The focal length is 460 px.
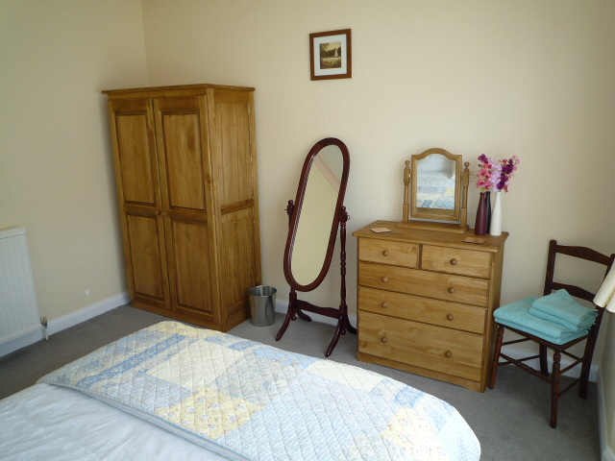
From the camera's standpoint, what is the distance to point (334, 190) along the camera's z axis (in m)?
3.24

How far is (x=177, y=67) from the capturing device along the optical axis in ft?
12.7

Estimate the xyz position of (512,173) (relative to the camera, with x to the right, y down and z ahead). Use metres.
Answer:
(1.17, -0.33, 2.62)

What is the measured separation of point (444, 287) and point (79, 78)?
3037 mm

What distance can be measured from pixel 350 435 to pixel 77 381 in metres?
0.98

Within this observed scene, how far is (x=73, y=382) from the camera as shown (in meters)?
1.61

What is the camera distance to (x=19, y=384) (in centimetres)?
280

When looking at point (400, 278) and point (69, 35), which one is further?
point (69, 35)

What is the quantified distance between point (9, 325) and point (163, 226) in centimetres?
121

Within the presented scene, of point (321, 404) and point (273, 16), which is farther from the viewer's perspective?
point (273, 16)

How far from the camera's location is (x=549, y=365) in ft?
9.29

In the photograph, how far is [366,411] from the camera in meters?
1.39

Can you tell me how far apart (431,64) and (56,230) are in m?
2.90

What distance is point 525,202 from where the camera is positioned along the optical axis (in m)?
2.73

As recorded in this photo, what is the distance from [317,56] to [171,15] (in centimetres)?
142

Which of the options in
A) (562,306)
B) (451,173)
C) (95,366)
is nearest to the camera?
(95,366)

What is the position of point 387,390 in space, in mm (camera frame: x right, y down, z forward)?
(265, 529, 1521)

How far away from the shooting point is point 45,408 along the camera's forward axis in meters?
1.49

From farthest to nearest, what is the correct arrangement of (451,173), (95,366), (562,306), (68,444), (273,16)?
1. (273,16)
2. (451,173)
3. (562,306)
4. (95,366)
5. (68,444)

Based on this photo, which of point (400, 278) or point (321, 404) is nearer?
point (321, 404)

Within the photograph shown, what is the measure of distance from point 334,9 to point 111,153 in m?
2.11

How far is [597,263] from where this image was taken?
8.53 feet

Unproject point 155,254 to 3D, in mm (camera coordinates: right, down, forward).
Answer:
(-1216, 196, 3674)
